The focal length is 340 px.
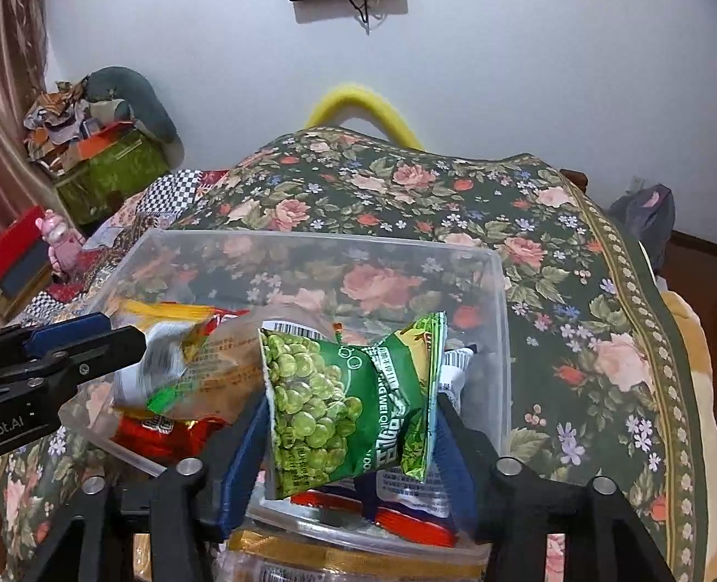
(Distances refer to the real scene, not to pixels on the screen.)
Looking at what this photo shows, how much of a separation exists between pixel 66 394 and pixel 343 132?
0.601 metres

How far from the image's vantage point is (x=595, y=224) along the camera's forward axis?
337mm

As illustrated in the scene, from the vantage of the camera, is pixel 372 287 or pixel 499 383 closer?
pixel 499 383

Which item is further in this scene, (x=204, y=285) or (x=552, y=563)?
(x=204, y=285)

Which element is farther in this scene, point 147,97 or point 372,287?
point 147,97

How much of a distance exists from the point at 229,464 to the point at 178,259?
0.212 meters

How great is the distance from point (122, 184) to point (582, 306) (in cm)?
166.7

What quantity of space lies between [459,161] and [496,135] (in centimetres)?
85.6

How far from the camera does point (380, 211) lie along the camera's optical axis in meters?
0.386

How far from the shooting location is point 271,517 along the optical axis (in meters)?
0.100

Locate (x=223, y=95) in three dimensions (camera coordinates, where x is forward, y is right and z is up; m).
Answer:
(1.241, -0.579, 0.876)

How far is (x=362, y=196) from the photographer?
41.2cm

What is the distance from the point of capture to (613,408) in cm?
17.7

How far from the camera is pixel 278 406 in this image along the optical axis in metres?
0.103

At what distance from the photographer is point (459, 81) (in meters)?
1.064

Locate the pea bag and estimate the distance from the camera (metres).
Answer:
[350,399], 0.109 metres

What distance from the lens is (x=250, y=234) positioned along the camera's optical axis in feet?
0.704

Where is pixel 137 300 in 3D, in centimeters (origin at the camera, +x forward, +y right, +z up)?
(21.9, -16.6, -0.4)
